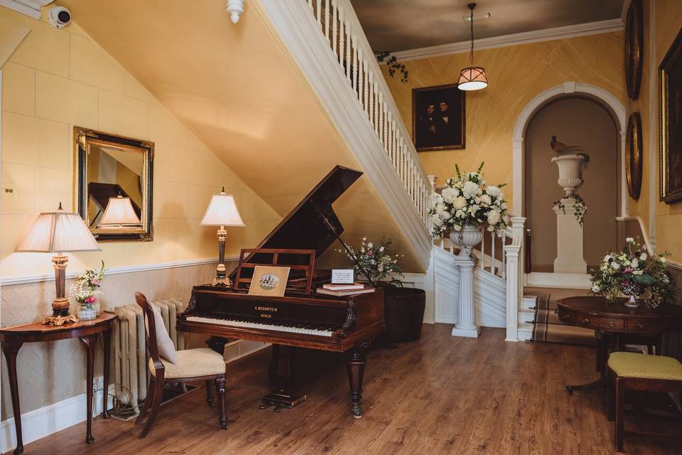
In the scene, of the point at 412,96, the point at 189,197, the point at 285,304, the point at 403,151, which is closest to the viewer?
the point at 285,304

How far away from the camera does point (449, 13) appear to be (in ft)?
21.0

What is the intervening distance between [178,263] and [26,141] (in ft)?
5.08

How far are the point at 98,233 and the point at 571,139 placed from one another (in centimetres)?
706

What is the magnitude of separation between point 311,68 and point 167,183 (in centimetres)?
157

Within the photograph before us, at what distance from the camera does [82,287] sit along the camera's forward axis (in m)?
3.29

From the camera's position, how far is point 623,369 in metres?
2.94

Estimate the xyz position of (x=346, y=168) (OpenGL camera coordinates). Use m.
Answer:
(0.04, 0.44, -3.72)

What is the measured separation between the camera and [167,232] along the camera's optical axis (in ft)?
13.6

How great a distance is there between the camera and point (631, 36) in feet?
18.6

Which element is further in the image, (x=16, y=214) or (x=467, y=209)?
(x=467, y=209)

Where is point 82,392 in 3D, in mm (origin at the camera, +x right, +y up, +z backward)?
(-1772, -1130, -3400)

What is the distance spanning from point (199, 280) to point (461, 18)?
4.76m

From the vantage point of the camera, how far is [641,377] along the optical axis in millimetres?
2846

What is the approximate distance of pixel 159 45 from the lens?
3.43 metres

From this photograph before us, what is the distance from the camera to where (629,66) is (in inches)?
235

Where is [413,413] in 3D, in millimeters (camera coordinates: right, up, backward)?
(499, -1287, -3441)

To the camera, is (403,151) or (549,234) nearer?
(403,151)

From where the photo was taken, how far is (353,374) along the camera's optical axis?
3381 millimetres

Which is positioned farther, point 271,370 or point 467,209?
point 467,209

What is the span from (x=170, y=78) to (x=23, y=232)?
4.89 feet

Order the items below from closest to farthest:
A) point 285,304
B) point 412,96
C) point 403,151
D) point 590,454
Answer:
point 590,454 → point 285,304 → point 403,151 → point 412,96

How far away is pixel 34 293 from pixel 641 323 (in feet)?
12.7
